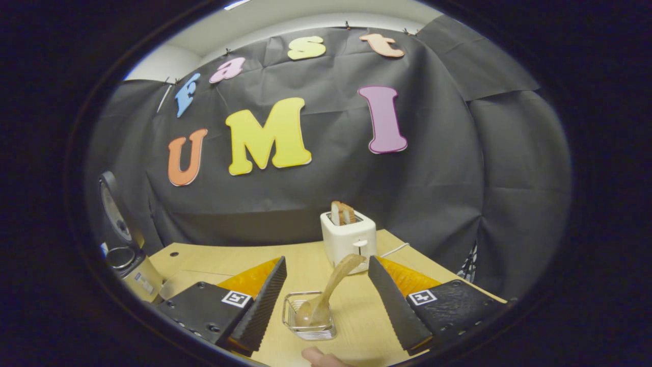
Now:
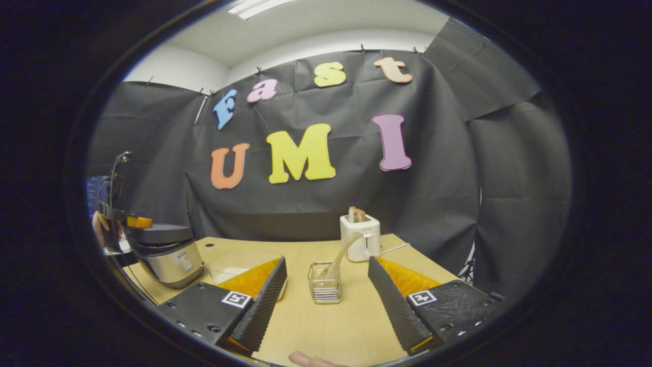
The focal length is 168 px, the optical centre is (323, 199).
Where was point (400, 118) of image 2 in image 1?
[392, 91]
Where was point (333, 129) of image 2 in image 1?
[308, 104]
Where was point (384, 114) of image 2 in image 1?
[373, 86]
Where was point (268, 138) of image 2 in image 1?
[227, 120]
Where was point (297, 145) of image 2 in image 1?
[262, 124]
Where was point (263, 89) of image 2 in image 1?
[228, 68]
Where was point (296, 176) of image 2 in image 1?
[262, 164]
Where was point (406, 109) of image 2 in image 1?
[397, 84]
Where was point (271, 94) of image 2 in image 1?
[236, 72]
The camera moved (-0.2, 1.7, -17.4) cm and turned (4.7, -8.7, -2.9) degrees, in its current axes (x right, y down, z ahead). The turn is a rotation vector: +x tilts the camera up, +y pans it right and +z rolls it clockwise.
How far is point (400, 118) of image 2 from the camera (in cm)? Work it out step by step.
Same point in image 1: (392, 91)
Lens distortion: too large to triangulate
Depth: about 65.7 cm
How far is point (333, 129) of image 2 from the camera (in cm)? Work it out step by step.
Same point in image 1: (308, 104)
Lens distortion: too large to triangulate
Depth: about 76.1 cm
